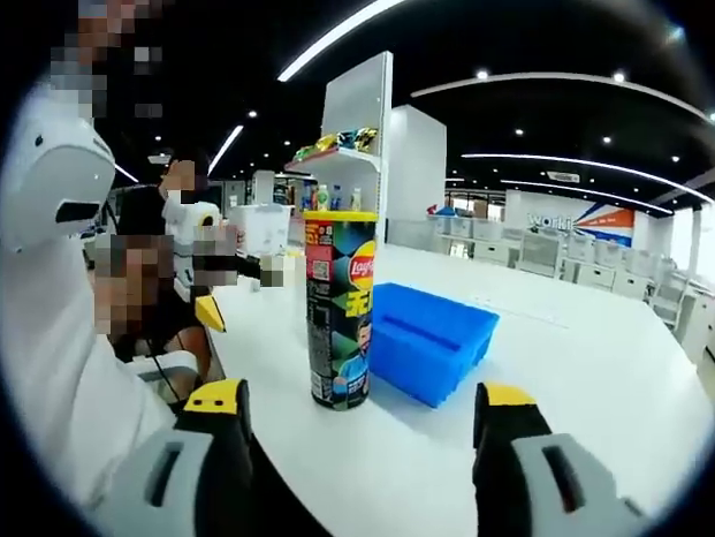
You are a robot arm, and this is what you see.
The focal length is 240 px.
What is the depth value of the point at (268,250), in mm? Around 1156 millimetres
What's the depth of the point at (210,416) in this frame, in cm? Around 6.5 centimetres
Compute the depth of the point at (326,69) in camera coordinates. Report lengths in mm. Around 2272 millimetres
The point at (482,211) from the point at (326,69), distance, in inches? Around 170.0 inches
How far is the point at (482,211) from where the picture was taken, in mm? Around 4851 millimetres
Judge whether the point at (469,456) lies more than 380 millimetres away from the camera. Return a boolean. False
